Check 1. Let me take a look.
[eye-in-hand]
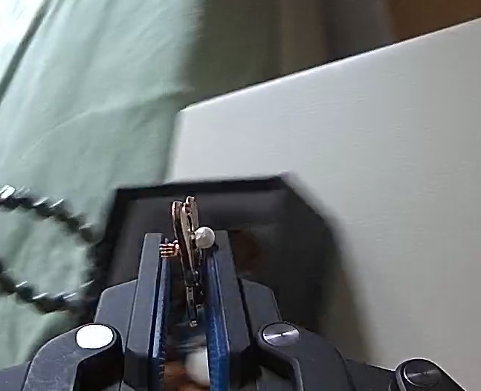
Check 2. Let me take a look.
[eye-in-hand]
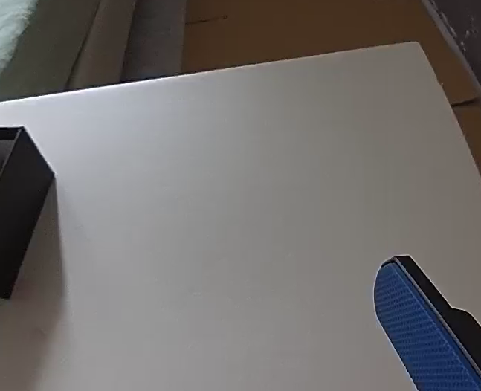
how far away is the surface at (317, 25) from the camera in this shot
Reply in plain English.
Around 1124 millimeters.
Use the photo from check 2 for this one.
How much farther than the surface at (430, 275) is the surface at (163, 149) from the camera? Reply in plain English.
93 millimeters.
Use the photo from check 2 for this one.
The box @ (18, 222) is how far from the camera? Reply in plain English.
It's 304 millimeters away.
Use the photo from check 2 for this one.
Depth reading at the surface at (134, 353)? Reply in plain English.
Roughly 264 millimeters.
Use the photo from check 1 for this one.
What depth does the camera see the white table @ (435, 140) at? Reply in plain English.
That's 220 millimeters.
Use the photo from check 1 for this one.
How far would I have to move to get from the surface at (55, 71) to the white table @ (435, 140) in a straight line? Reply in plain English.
~448 millimeters
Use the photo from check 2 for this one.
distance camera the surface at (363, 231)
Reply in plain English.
About 290 millimeters.
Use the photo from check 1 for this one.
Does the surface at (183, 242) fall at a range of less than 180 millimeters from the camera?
Yes.
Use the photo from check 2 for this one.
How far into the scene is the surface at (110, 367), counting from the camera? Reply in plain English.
It's about 259 millimeters away.
